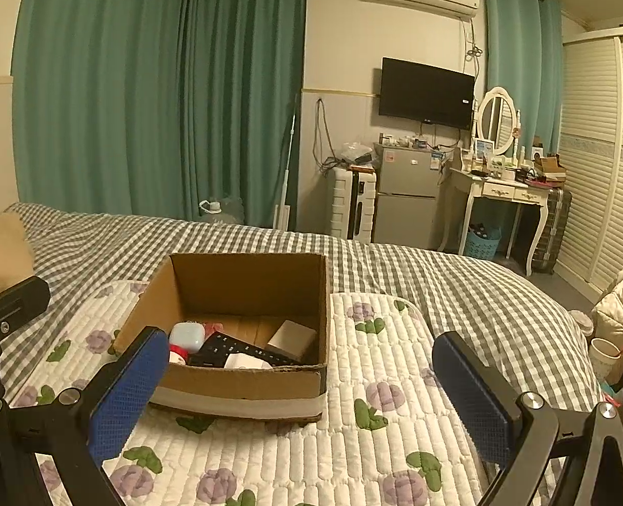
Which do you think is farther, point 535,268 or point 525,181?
point 535,268

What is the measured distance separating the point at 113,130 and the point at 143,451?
1.582 m

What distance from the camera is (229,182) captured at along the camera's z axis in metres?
2.382

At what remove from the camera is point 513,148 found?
204.0 cm

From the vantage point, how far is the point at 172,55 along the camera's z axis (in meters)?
1.777

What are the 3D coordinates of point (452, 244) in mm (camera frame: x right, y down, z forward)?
(1077, -54, 2253)

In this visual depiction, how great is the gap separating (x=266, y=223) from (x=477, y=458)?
2345 mm

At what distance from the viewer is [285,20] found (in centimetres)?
188.4

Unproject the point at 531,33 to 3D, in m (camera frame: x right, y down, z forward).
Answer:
(1.874, -1.799, 1.665)

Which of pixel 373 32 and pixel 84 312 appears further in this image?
pixel 373 32

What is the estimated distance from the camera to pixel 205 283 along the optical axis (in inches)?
17.30

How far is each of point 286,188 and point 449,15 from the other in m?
1.940

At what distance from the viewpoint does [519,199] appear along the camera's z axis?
185.3 centimetres

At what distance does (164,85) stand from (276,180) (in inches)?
43.76

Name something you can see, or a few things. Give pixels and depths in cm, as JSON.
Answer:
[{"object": "checked bed", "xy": [405, 284], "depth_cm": 55.1}]

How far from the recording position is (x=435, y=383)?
34.6cm

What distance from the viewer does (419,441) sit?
0.276 m

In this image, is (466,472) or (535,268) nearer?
(466,472)
